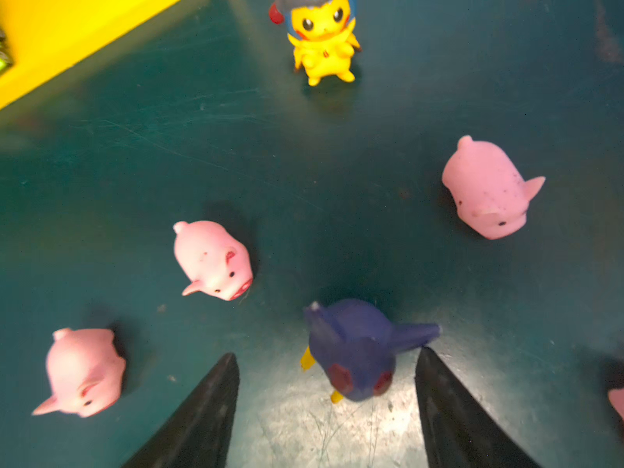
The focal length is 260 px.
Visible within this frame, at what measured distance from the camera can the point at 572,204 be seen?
0.137m

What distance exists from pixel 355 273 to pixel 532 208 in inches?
4.04

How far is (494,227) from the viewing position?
0.126 m

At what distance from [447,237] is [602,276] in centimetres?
7.7

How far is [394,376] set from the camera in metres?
0.145

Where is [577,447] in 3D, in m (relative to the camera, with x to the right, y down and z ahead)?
(0.130, 0.097, 0.130)

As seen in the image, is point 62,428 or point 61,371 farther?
point 62,428

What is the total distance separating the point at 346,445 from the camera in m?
0.148

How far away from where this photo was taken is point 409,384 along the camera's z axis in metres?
0.144

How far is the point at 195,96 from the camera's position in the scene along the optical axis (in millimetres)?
184

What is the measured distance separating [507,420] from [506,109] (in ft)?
0.513

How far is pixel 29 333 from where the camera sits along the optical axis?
19.1 centimetres

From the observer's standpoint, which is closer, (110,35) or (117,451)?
(117,451)

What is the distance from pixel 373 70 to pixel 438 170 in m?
0.073

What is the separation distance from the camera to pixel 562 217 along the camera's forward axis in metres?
0.137

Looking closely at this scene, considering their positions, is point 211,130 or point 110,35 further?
point 110,35

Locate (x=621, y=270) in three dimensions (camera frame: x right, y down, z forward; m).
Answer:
(0.158, 0.017, 0.131)

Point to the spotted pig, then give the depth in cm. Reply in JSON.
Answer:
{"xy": [489, 188], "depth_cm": 12.2}
